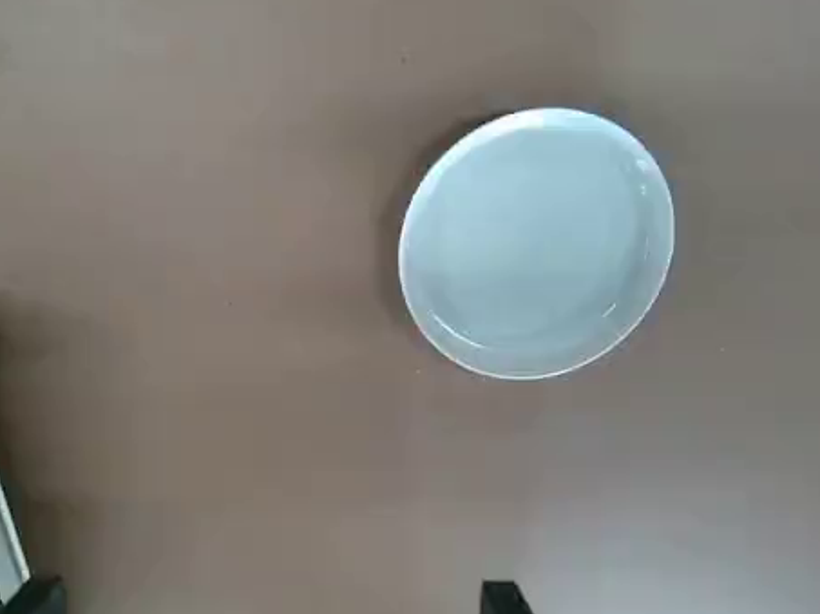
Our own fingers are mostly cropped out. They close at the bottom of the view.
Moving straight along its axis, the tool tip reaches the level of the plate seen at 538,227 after 0.34 m.
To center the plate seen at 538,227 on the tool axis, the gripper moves 0.16 m right and 0.10 m up.
